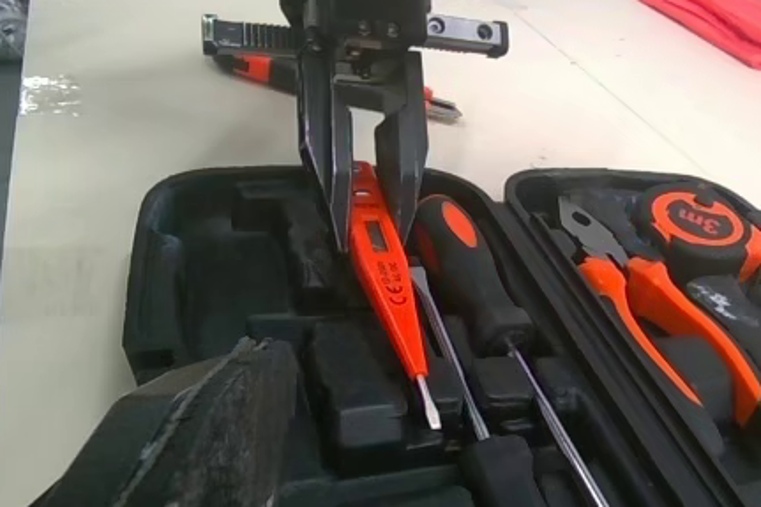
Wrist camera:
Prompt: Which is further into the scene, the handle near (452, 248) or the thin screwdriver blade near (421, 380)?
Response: The handle

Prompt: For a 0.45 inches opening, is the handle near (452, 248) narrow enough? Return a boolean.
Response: False

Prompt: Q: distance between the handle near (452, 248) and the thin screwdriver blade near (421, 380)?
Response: 2.8 inches

